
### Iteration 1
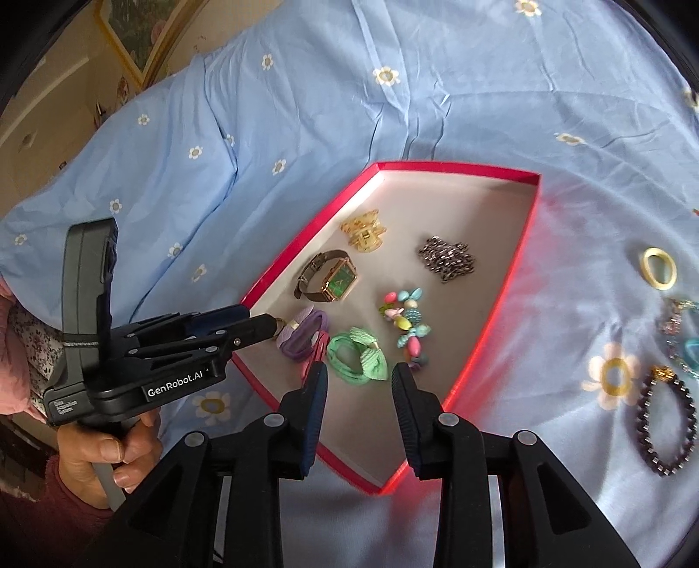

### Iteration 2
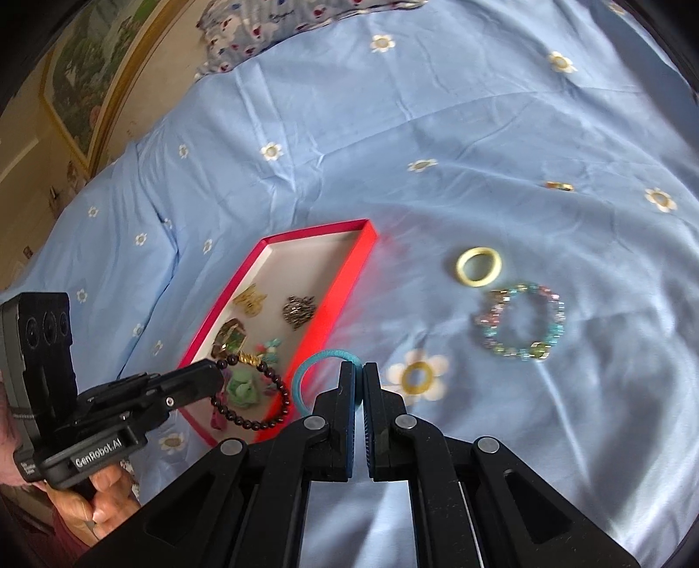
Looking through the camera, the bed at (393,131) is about 39.8 centimetres away.
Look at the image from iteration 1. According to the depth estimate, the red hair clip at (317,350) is 20.2 centimetres from the camera.
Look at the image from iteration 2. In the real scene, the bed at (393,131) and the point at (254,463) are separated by 48.6 centimetres, point to point.
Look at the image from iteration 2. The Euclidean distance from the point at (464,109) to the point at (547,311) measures 35.7 centimetres.
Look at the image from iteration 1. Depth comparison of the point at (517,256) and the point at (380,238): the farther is the point at (380,238).
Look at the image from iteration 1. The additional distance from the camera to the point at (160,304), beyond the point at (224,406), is 25.8 centimetres.
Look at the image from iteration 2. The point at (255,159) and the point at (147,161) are 54.3 centimetres apart.
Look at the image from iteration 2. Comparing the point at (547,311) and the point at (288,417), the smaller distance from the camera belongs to the point at (547,311).
